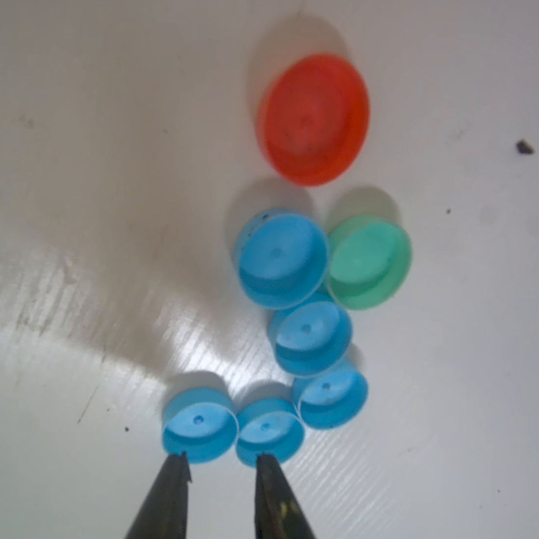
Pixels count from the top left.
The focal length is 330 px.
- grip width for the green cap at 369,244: 2.5 cm
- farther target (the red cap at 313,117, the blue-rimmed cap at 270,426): the blue-rimmed cap
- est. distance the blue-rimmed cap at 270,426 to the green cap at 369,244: 7.1 cm
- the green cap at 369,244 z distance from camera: 9.7 cm
